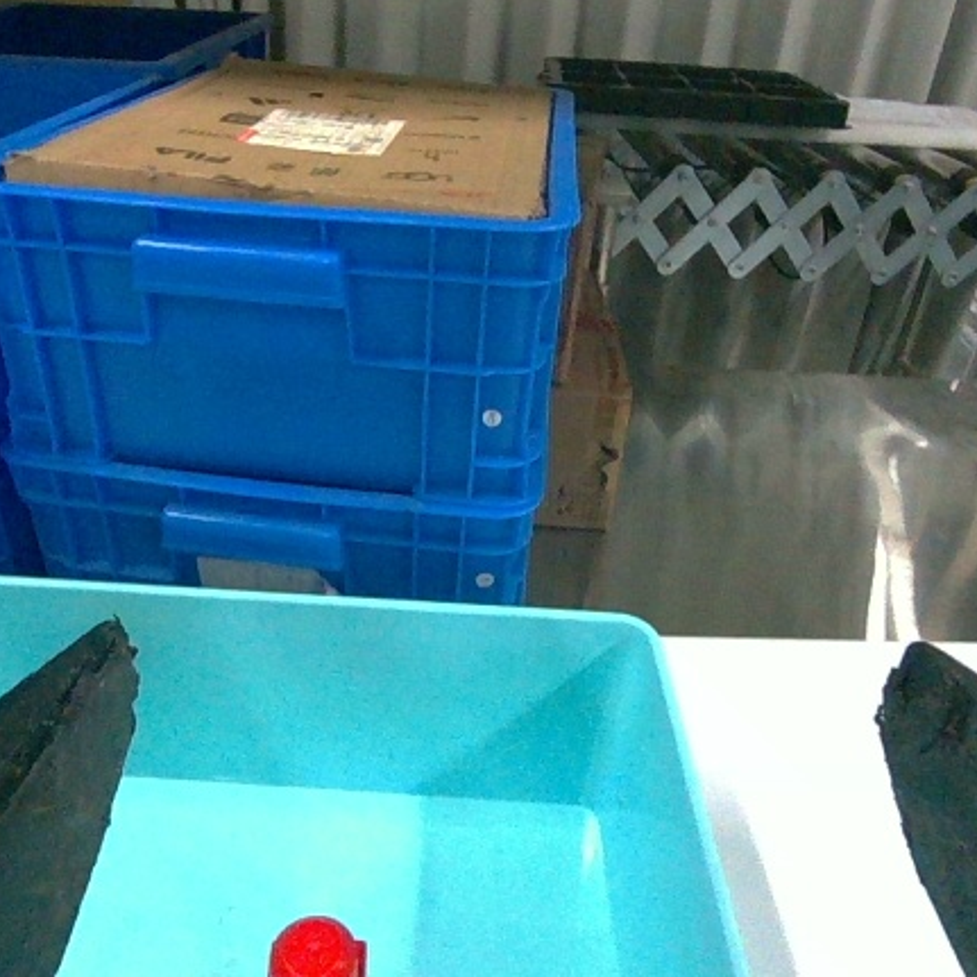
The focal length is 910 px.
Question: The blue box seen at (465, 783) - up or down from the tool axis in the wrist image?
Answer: down

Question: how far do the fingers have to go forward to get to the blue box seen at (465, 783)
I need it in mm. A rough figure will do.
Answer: ~188 mm

